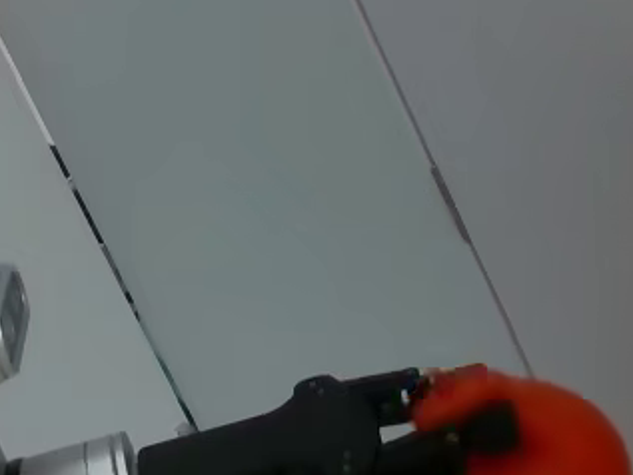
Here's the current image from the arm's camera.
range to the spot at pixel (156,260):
934 millimetres
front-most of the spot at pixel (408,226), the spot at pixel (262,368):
the spot at pixel (408,226)
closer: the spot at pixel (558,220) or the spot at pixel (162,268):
the spot at pixel (558,220)
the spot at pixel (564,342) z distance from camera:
657 millimetres
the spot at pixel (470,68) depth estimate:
613 millimetres
